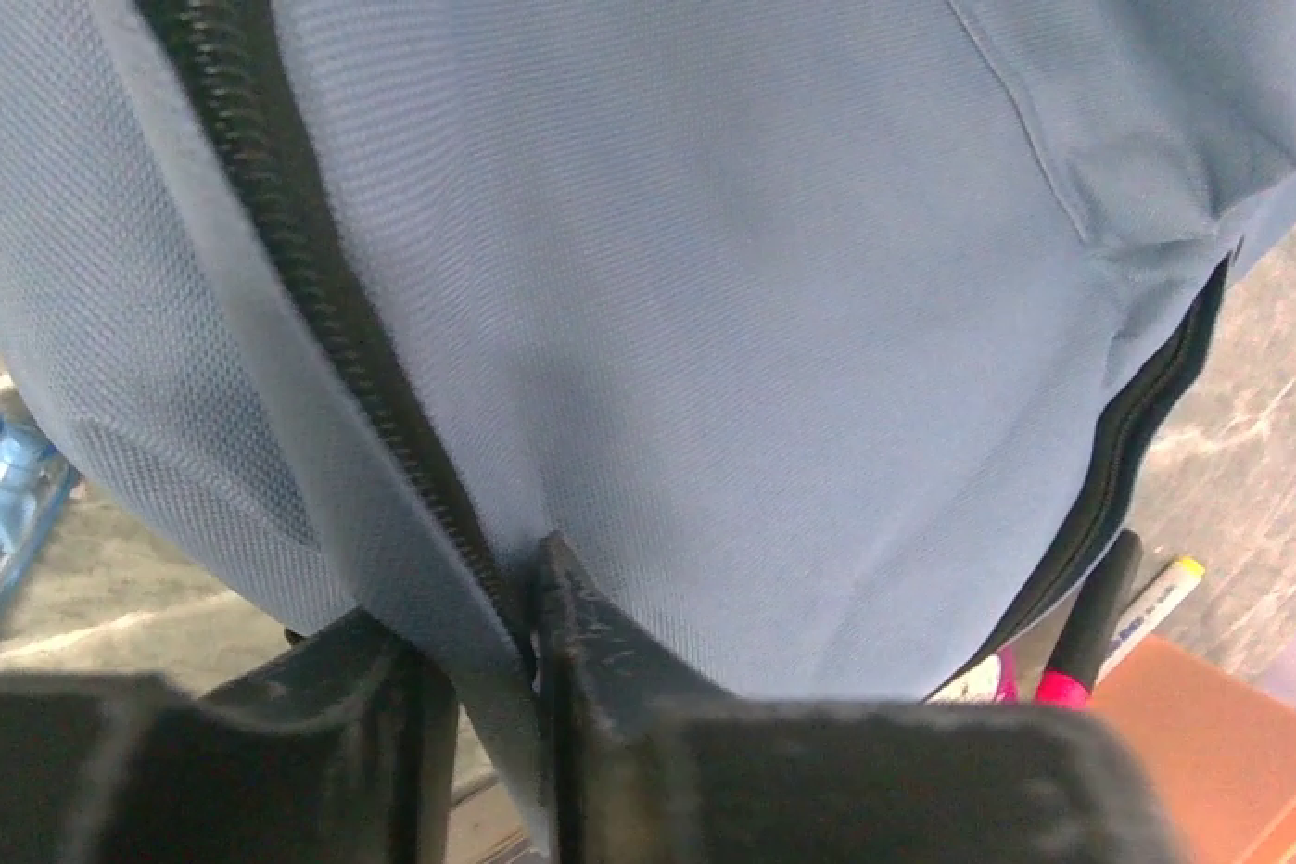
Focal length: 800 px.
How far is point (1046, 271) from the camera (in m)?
0.209
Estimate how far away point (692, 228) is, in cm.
16.2
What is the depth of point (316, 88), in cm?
10.1
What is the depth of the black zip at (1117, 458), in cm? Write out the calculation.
Actual span: about 11.9 cm
Opposite edges: (1019, 633), (1228, 263)
Span in the image = sqrt((1228 - 1019)^2 + (633 - 263)^2) = 425 px
Distance = focal length * actual span / span in the image = 800 * 11.9 / 425 = 22.4 cm
